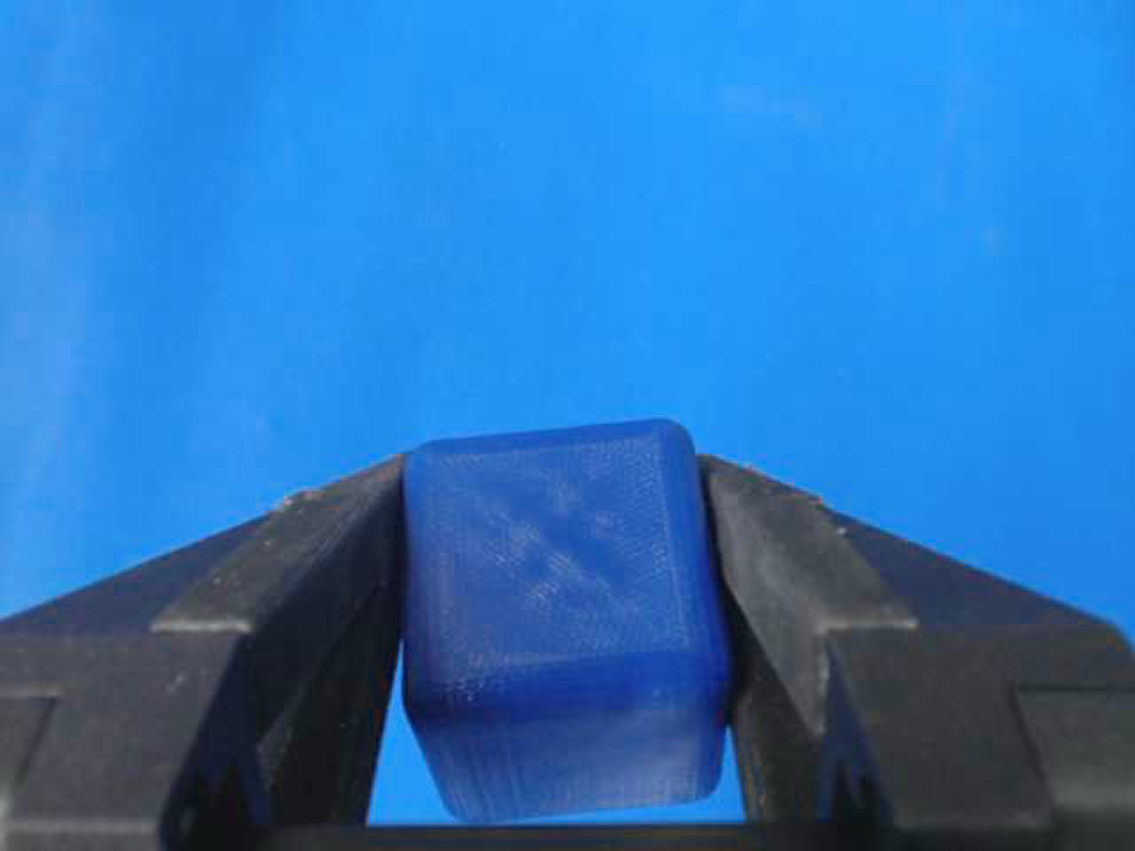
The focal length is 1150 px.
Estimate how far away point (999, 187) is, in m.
0.319
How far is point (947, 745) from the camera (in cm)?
7.9
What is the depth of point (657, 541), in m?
0.133
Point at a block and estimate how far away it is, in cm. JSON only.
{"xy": [563, 614], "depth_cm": 13.0}
